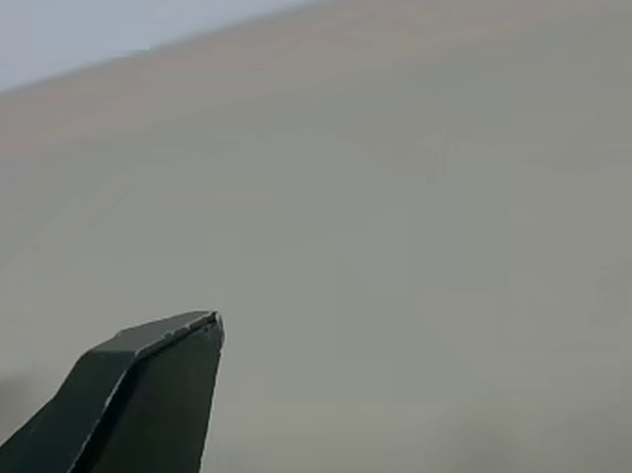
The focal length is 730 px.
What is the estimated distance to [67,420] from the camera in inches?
2.70

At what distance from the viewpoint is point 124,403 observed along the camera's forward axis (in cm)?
7.1

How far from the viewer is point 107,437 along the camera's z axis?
0.07 metres

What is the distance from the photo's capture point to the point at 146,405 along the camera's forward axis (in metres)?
0.07

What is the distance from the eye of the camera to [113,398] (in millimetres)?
71
